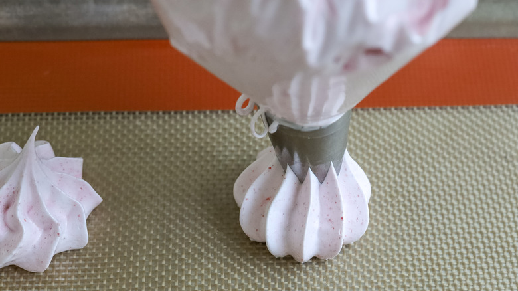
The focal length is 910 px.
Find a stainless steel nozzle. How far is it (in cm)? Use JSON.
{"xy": [311, 147], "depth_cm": 25.4}
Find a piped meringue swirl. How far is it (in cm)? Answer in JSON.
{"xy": [303, 208], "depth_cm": 26.9}
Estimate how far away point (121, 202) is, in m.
0.295
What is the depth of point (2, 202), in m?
0.274
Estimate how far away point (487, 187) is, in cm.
29.8
